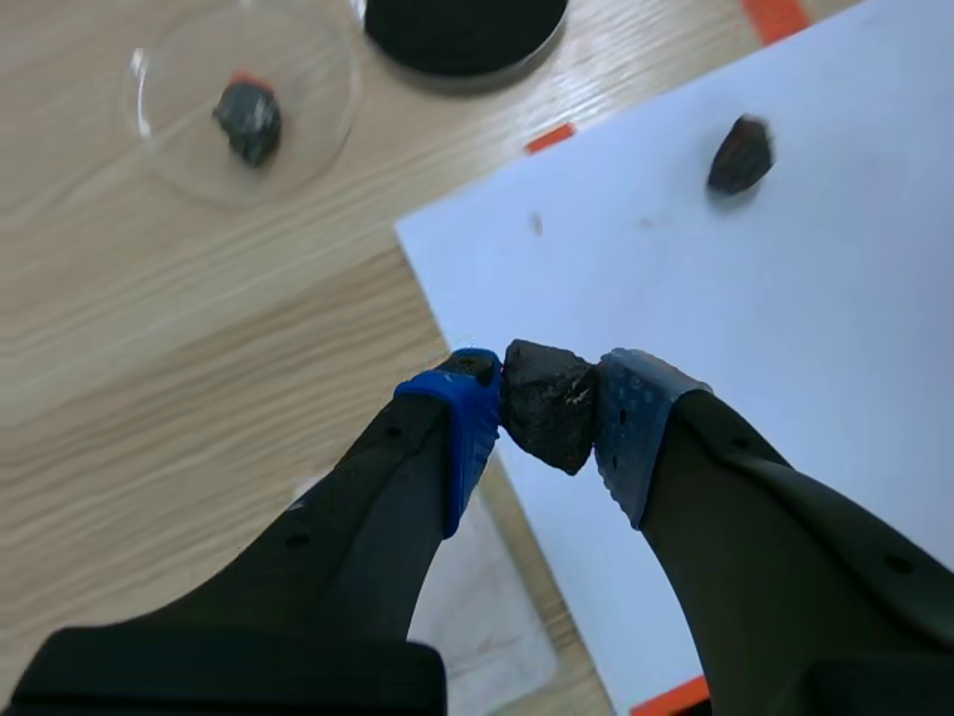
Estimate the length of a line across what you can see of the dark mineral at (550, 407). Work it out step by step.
Physical size ≈ 2.3 cm
Edge pixels: (501, 405), (595, 410)
Apparent size = √((595 − 501)² + (410 − 405)²) = 94 px
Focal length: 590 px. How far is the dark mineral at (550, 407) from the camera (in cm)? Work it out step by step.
Depth = focal length × physical size / apparent size = 590 × 2.3 / 94 = 14.4 cm
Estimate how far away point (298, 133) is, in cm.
22.7
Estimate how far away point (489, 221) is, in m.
0.222
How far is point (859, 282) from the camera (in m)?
0.214
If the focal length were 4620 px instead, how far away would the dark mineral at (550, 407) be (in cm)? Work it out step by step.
Depth = focal length × physical size / apparent size = 4620 × 2.3 / 94 = 113.0 cm
